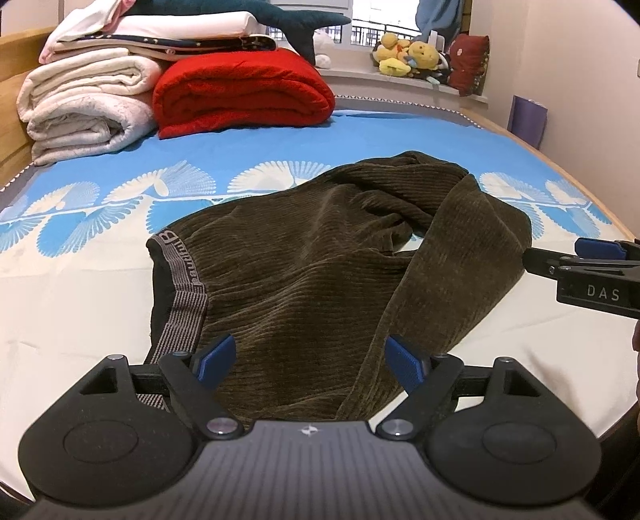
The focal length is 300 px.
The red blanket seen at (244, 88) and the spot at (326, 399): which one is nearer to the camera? The spot at (326, 399) is nearer the lens.
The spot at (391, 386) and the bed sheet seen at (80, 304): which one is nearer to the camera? The spot at (391, 386) is nearer the lens.
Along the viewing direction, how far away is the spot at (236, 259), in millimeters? 424 millimeters from the camera.
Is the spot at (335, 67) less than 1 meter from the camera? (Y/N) N
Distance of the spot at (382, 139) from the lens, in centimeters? It's 91.1 centimeters away.
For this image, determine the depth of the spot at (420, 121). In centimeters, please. I'd estimate 115.0 centimeters.
